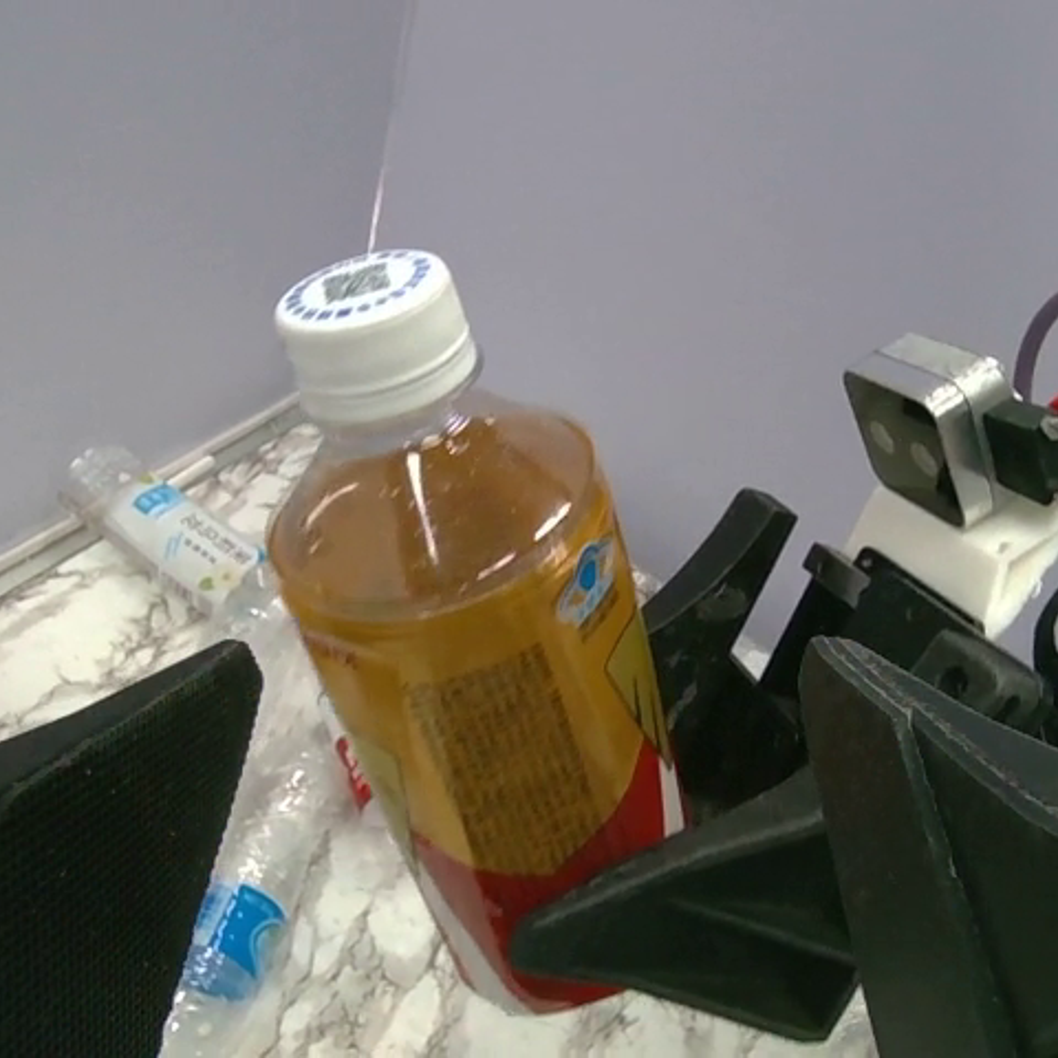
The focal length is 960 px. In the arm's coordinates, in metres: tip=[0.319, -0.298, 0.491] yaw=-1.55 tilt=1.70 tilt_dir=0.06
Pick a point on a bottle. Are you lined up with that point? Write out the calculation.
Bottle: pixel (479, 664)
Where the gripper would land, going straight down: (451, 858)
Gap right in the picture ~ -0.005 m (measured parallel to the ground, though from here the point appears right of the landing spot)
Gap up in the picture ~ 0.010 m
Picture right, in the arm's axes = (cos(yaw), sin(yaw)) = (cos(-1.55), sin(-1.55)) = (0.021, -1.000)
Picture up, in the arm's axes = (-sin(yaw), cos(yaw)) = (1.000, 0.021)
Move = gap right * picture right + gap up * picture up = -0.005 * (0.021, -1.000) + 0.010 * (1.000, 0.021) = (0.010, 0.005) m
New position = tip + move = (0.319, -0.298) + (0.010, 0.005) = (0.329, -0.293) m
Distance to move = sqrt(0.010**2 + 0.005**2) = 0.011 m
Lined up (within 0.02 m)? 0.011 < 0.02, so yes
